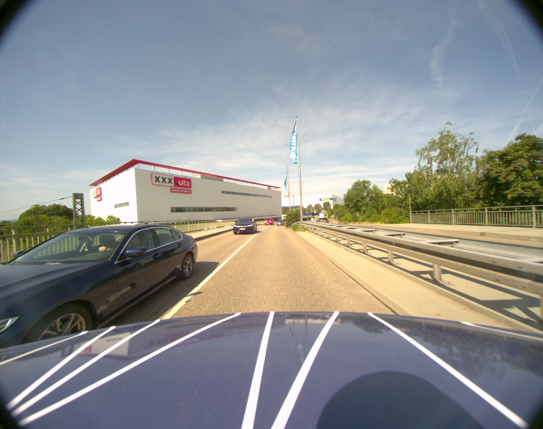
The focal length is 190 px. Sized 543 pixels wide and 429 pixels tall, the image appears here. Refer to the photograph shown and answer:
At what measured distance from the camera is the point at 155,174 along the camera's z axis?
256 feet

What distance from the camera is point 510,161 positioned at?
1138 cm

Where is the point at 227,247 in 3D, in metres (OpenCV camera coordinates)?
(-2.57, 1.72, 10.79)

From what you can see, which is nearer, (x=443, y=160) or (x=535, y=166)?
(x=535, y=166)

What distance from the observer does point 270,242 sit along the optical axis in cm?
1216

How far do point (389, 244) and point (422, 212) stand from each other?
855 inches

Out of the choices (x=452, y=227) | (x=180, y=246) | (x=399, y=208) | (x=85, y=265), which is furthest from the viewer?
(x=399, y=208)

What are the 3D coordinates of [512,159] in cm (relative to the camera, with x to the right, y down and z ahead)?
(1422, -339, 1127)

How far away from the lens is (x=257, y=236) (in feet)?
54.0

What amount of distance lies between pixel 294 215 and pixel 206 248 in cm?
1939

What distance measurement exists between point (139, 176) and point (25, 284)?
86.0 m

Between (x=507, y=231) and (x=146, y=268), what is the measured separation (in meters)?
16.5

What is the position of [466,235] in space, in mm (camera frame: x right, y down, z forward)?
(10814, 1041, 10642)

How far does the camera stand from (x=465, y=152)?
15654 mm

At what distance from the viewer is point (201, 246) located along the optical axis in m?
11.1

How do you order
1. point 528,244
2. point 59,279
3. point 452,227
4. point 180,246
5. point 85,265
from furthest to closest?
point 452,227 → point 528,244 → point 180,246 → point 85,265 → point 59,279

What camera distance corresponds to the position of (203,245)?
1188 centimetres

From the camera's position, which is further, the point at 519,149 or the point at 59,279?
the point at 519,149

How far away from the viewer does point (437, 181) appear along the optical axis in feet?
58.3

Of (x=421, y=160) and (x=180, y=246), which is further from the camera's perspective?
(x=421, y=160)

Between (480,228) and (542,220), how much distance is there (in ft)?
7.69

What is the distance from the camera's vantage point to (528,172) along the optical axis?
11290mm

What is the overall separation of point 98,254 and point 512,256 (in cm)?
1140
